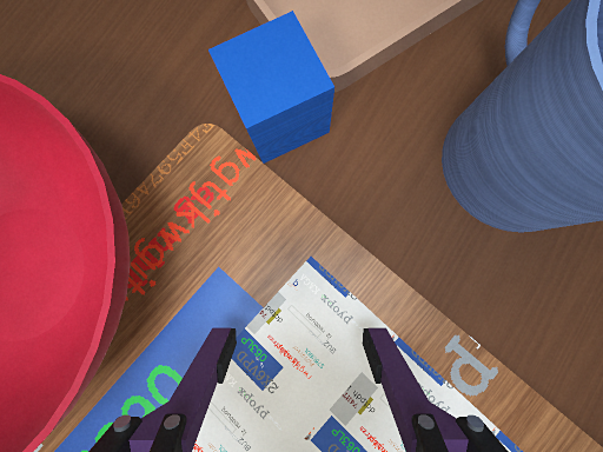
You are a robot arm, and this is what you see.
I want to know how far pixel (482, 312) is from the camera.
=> The depth is 161 mm.
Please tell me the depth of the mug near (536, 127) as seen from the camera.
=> Estimated at 103 mm.
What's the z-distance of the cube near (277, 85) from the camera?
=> Looks like 133 mm.
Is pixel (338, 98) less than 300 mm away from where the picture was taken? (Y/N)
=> Y
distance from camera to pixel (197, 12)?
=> The camera is 196 mm from pixel (197, 12).
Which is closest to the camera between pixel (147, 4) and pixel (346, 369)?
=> pixel (346, 369)
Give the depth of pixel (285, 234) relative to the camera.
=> Roughly 169 mm.
